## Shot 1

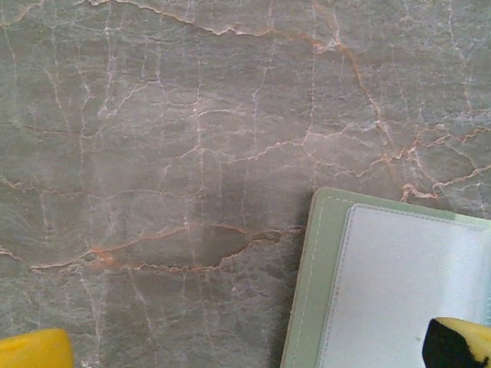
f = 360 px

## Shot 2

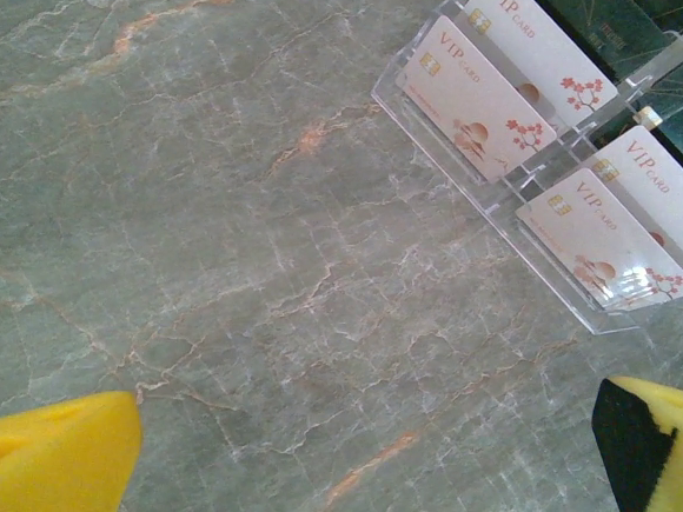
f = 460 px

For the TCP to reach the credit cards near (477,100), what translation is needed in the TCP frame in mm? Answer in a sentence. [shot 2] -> The hand-frame displacement from the fingertips to the credit cards near (477,100) is 60 millimetres to the right, 27 millimetres up and 187 millimetres forward.
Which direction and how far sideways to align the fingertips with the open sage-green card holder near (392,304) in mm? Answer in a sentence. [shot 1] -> For the fingers to line up with the open sage-green card holder near (392,304), the hand should shift 58 millimetres to the right.
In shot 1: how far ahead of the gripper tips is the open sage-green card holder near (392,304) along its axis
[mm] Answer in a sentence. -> The along-axis distance from the fingertips to the open sage-green card holder near (392,304) works out to 43 millimetres.
